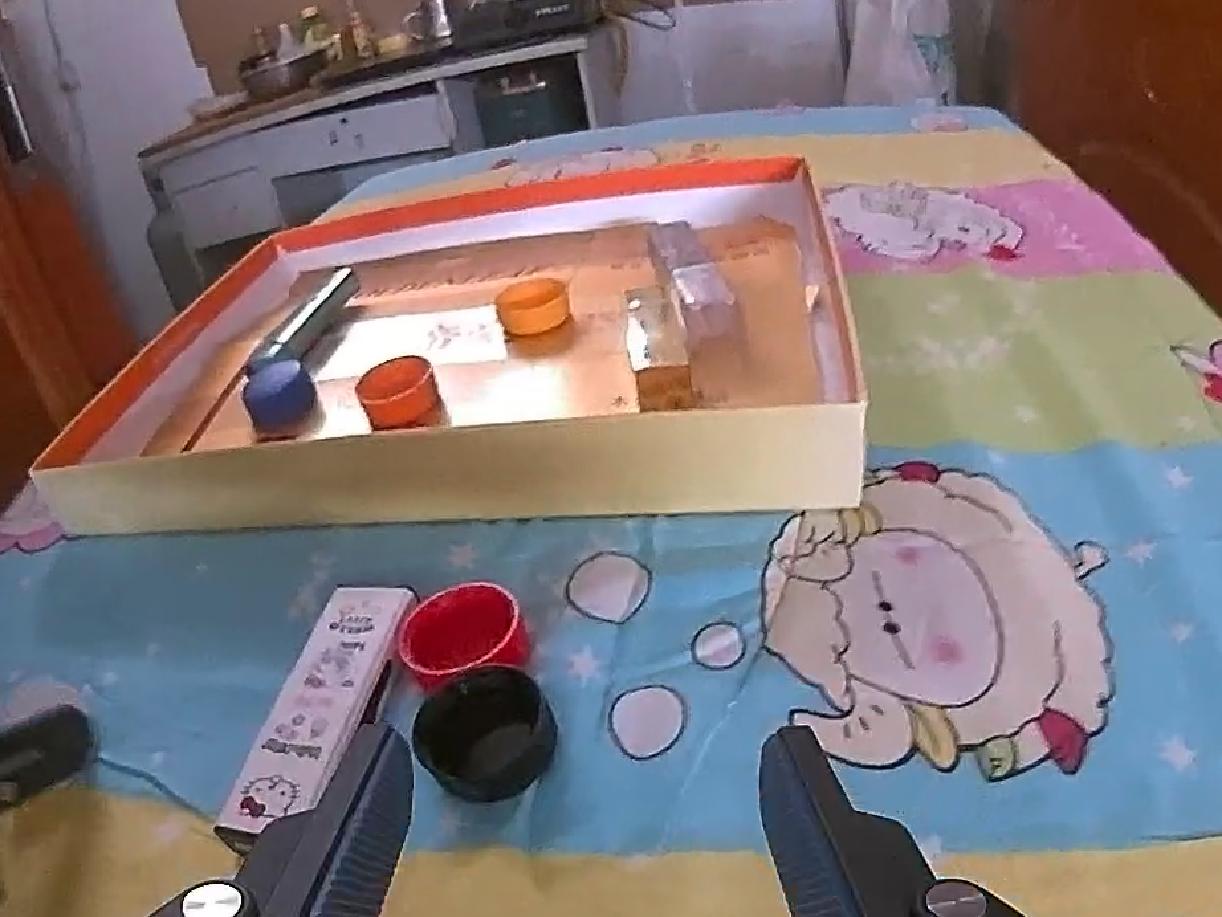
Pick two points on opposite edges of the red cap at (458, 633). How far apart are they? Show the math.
Actual span ≈ 3.2 cm
Edges: (395, 652), (522, 616)
Span in the image = √((522 - 395)² + (652 - 616)²) = 132 px
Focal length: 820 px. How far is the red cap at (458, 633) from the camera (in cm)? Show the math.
Distance = focal length · actual span / span in the image = 820 · 3.2 / 132 = 19.9 cm
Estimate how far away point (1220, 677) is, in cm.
14.7
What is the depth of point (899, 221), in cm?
36.4
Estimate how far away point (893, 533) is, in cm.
20.5
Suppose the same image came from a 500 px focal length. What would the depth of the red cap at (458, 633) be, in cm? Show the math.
Distance = focal length · actual span / span in the image = 500 · 3.2 / 132 = 12.1 cm
